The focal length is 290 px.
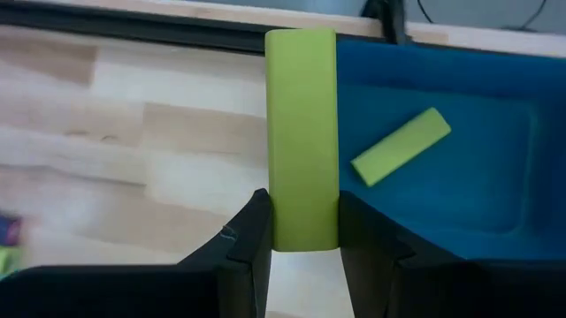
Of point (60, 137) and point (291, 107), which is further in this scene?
point (60, 137)

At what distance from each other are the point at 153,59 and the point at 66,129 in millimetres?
106

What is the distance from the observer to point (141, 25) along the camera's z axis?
0.25 m

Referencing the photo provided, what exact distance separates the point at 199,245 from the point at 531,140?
0.28 meters

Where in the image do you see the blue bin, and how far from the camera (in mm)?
(460, 203), 228 mm

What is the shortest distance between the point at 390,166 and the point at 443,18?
0.15 metres

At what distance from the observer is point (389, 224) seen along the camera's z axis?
0.08 meters

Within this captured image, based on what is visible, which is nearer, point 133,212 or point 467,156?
point 467,156

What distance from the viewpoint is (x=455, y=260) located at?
0.198ft

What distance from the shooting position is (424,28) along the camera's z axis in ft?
0.76

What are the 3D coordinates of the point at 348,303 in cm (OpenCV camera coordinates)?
(5.6, 12.2, 23.8)

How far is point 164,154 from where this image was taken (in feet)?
0.84

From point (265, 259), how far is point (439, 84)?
7.93 inches

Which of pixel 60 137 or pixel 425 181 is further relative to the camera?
pixel 60 137

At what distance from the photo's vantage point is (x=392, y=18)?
0.665ft

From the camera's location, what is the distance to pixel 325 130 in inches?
3.78

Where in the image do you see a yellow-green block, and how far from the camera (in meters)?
(302, 132), 0.096 meters

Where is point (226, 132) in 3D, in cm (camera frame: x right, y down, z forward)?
(-4.8, -2.2, 25.1)

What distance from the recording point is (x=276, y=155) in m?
0.10
